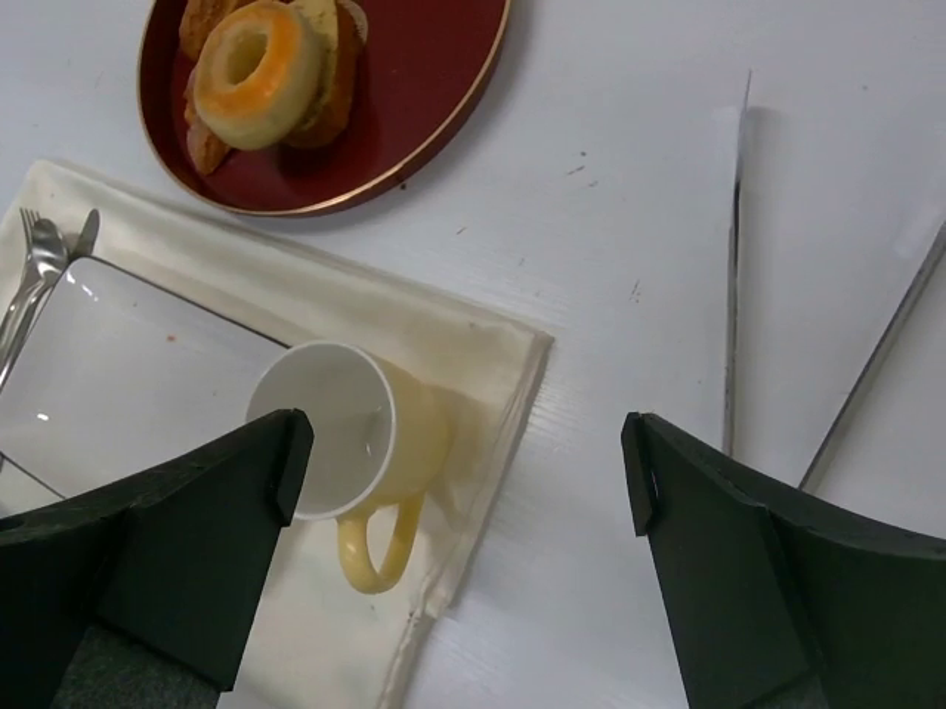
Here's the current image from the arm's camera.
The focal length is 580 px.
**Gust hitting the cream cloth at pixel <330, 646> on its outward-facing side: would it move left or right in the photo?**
right

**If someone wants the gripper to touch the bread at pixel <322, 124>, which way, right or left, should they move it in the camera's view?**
left

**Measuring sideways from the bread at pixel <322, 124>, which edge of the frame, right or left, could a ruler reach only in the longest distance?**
right

